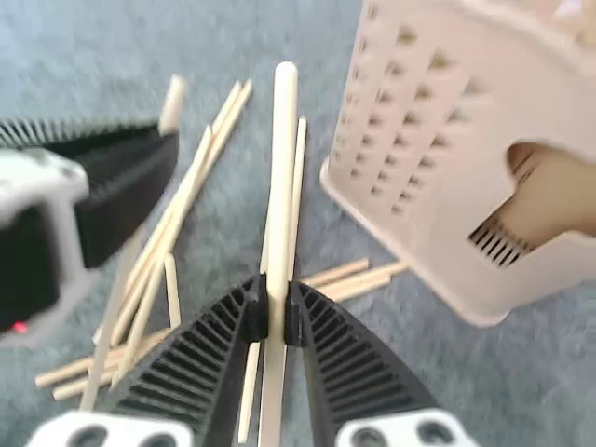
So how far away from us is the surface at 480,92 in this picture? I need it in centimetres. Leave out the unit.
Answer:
14.8
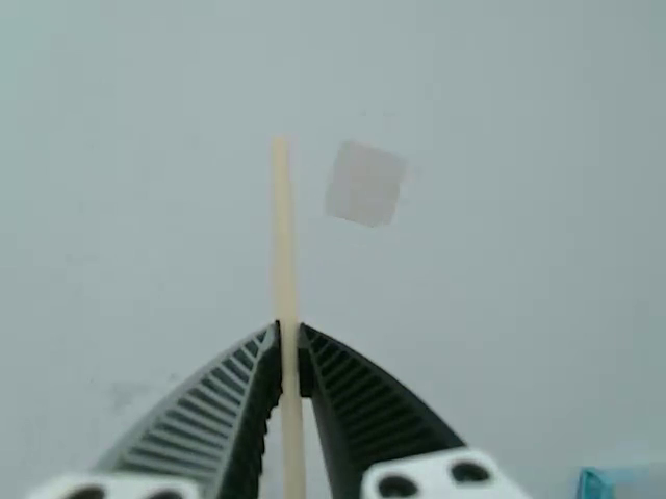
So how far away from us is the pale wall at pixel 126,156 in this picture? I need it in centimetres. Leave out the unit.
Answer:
29.0
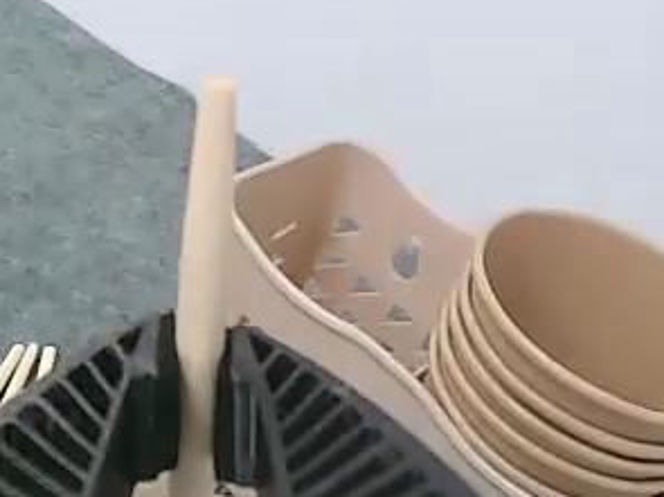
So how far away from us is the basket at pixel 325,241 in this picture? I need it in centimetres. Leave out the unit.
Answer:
36.7
